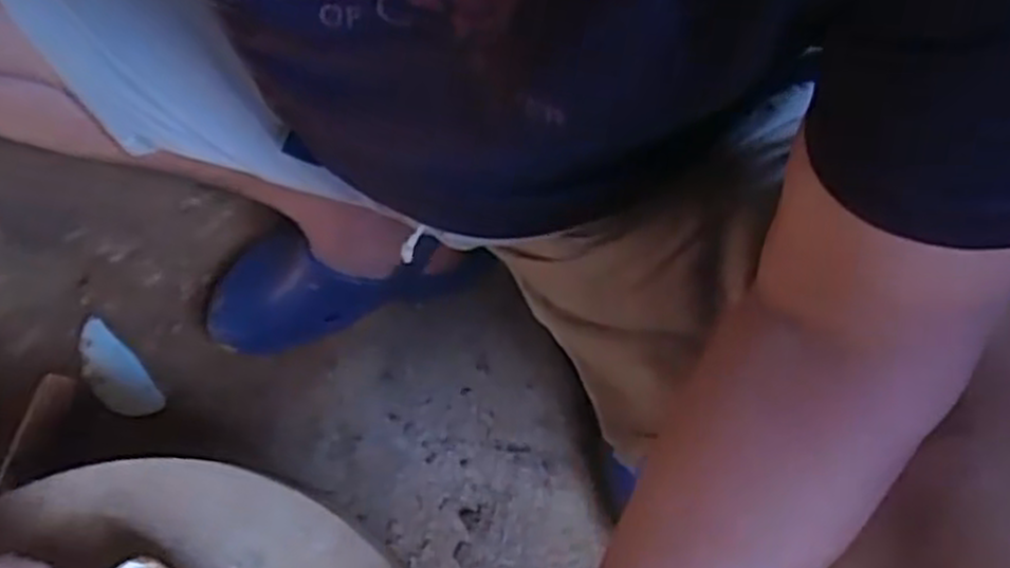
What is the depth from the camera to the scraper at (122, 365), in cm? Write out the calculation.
Edge pixels: (89, 317), (154, 413)
Real span across the line of sight ~ 11.2 cm
Span in the image = sqrt((154 - 89)**2 + (413 - 317)**2) = 116 px
Focal length ~ 830 px
Depth = focal length * real span / span in the image = 830 * 11.2 / 116 = 80.1 cm
